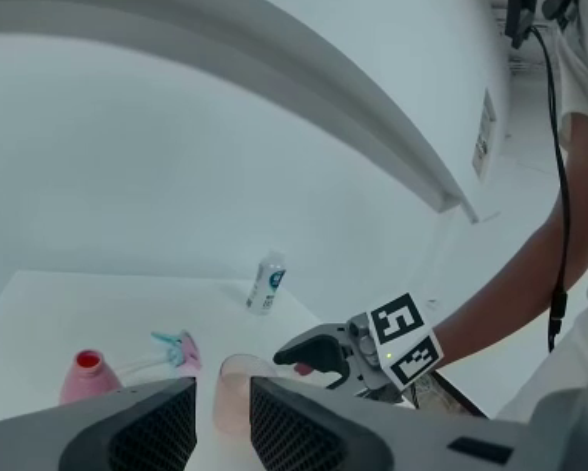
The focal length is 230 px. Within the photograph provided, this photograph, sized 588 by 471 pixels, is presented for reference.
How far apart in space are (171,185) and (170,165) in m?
0.055

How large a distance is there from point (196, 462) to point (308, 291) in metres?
0.915

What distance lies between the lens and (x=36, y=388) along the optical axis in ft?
0.488

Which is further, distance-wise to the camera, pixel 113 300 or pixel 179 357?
pixel 113 300

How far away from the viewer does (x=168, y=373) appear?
0.301m

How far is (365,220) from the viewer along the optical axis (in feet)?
3.826

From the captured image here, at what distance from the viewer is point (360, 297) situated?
1428mm

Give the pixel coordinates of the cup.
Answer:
[236,388]

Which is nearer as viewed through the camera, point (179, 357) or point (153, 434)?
point (153, 434)

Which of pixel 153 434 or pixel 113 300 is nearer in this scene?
pixel 153 434

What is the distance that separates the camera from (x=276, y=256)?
0.573 meters

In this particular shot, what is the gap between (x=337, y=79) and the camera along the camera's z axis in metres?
0.748

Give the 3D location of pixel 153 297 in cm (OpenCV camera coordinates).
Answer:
(-33.7, 15.0, 47.7)

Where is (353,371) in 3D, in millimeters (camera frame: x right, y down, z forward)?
(77, 158, 254)

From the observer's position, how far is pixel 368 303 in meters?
1.537

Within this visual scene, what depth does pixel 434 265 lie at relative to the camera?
1.999 metres

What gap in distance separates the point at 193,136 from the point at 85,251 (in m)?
0.437

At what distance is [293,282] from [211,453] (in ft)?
2.614
